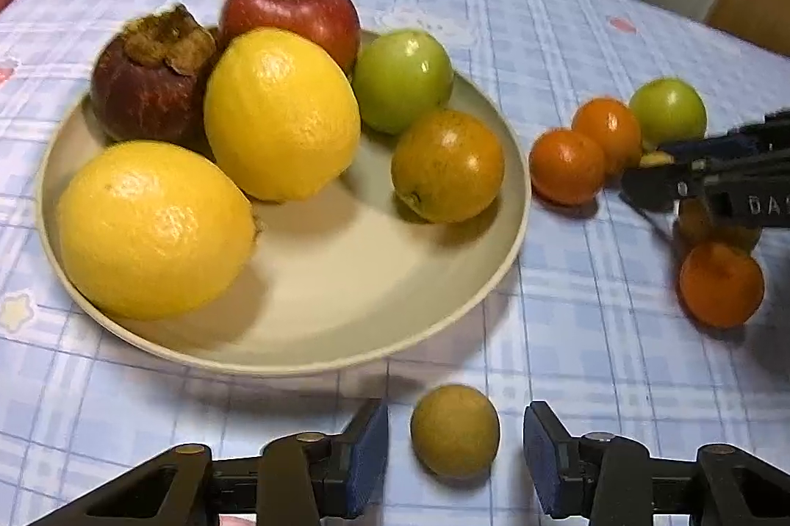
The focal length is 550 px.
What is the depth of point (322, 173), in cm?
18.9
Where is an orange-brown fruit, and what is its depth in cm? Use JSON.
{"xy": [447, 165], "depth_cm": 19.5}
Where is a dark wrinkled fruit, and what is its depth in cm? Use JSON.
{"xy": [152, 77], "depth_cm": 17.1}
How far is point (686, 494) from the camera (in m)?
0.094
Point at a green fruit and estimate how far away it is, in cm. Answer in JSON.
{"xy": [403, 81], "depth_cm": 21.8}
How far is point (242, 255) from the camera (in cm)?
16.2
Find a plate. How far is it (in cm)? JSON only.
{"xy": [501, 257], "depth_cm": 19.2}
